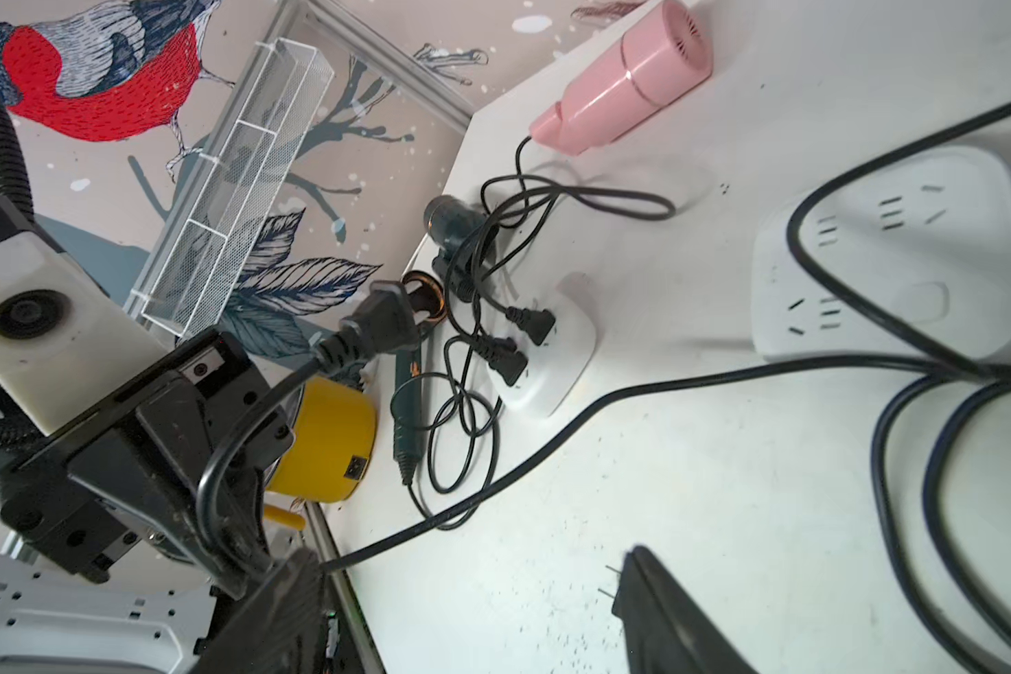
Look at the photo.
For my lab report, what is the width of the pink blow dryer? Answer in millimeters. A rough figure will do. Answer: 64
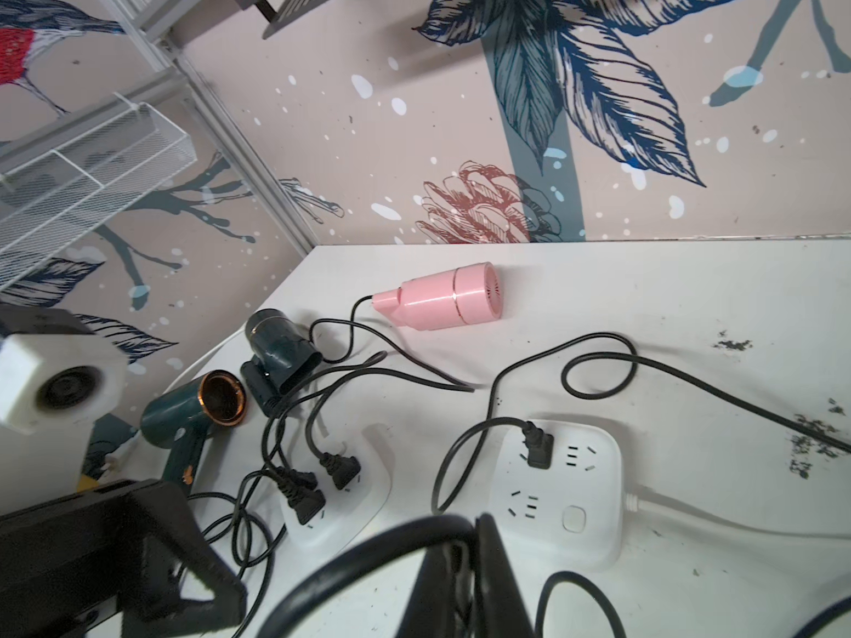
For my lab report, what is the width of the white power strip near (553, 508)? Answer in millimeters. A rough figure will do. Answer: 98
